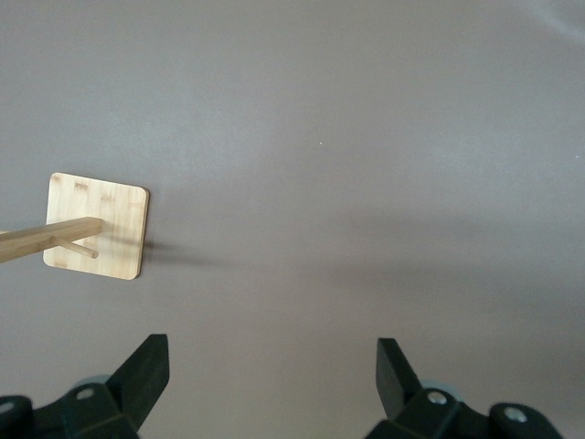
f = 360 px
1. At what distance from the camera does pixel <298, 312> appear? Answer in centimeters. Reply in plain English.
From the lens, pixel <298, 312> is about 62.5 cm away.
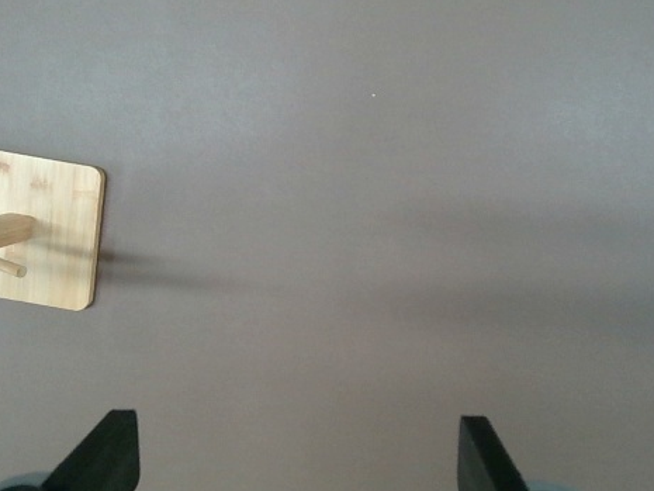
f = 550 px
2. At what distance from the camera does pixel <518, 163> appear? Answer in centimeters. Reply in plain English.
From the lens, pixel <518, 163> is about 58.4 cm away.
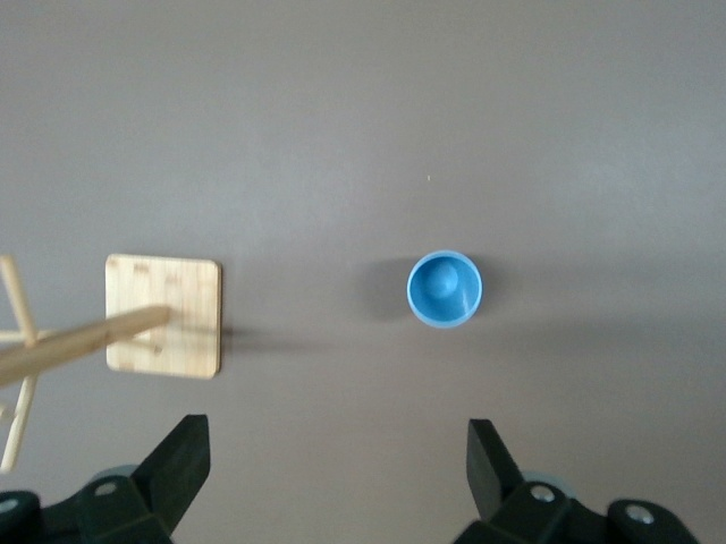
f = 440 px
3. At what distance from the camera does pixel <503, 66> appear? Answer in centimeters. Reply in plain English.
From the lens, pixel <503, 66> is about 53.8 cm away.
